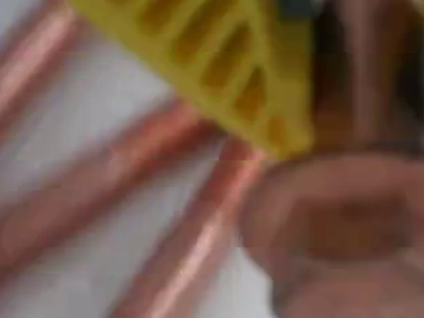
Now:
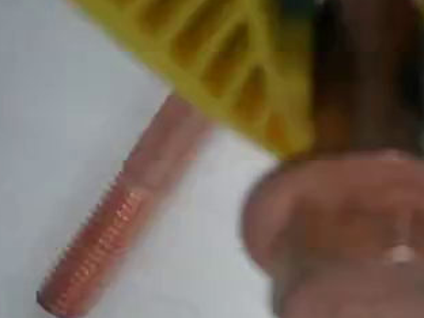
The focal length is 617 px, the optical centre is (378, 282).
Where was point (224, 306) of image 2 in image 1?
out of view
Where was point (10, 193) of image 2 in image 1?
out of view
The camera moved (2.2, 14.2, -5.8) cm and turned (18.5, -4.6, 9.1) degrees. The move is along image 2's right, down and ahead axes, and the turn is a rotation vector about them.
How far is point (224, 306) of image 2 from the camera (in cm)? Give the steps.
In image 1: out of view, so can't triangulate
Depth: about 23.6 cm
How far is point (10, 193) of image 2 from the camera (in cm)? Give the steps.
In image 1: out of view, so can't triangulate
Depth: about 24.0 cm
